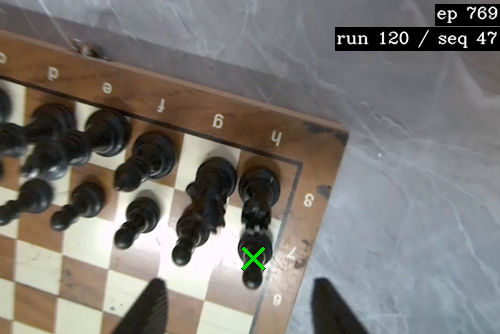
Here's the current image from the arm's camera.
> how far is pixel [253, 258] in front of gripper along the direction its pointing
0.015 m
